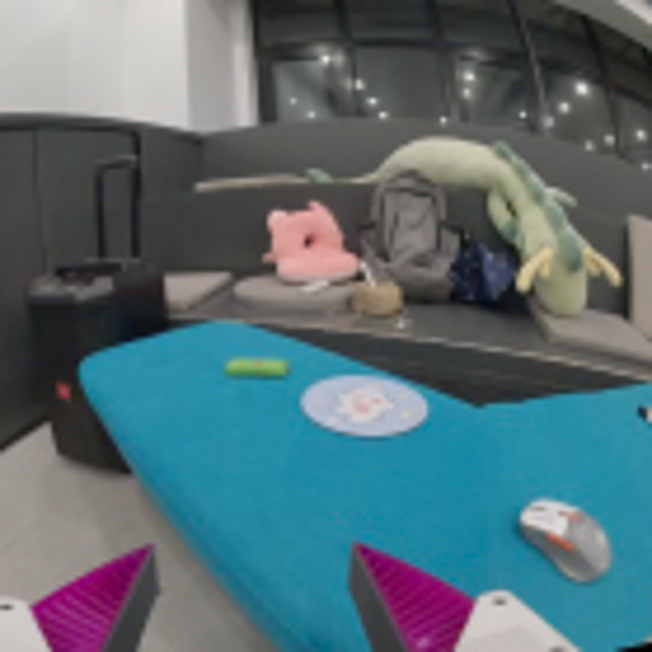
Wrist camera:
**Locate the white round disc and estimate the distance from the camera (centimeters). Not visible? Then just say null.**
[363, 405], 63.7 centimeters

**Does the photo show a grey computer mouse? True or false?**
True

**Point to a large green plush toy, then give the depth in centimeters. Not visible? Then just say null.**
[527, 208], 120.7 centimeters

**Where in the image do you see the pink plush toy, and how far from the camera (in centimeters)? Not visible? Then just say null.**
[307, 246], 154.8 centimeters

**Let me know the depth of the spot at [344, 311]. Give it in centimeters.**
123.1 centimeters

